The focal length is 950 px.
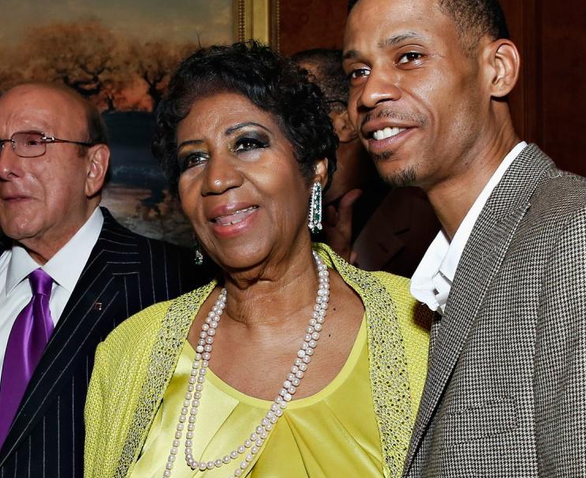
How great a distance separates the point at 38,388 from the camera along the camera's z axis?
2594mm

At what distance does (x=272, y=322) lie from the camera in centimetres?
239

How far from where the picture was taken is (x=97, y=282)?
9.20ft

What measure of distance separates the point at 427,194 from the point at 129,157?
232 centimetres

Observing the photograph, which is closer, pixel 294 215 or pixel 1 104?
pixel 294 215

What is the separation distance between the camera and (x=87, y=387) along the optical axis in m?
2.64

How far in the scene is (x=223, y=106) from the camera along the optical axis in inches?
92.3

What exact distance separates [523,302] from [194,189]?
994 mm

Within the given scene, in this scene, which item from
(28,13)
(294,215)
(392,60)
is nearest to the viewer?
(392,60)

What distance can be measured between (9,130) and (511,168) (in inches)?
70.2

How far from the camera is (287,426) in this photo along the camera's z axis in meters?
2.21

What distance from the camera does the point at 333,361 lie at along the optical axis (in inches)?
89.5

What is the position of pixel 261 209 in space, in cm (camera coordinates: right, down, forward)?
(-8, -7, 230)

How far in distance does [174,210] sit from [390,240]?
1.16m

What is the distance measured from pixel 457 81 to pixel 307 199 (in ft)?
1.97

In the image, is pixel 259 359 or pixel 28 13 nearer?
pixel 259 359

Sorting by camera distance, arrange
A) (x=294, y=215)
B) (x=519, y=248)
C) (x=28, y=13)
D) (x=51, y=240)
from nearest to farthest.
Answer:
1. (x=519, y=248)
2. (x=294, y=215)
3. (x=51, y=240)
4. (x=28, y=13)

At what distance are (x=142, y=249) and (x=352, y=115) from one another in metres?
1.04

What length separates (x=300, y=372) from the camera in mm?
2248

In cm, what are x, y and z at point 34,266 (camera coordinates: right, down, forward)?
(-81, 9, 295)

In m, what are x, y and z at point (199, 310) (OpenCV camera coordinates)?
(-0.25, 0.19, 2.50)

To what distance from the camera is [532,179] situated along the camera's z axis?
1831 mm

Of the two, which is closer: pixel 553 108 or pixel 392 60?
pixel 392 60
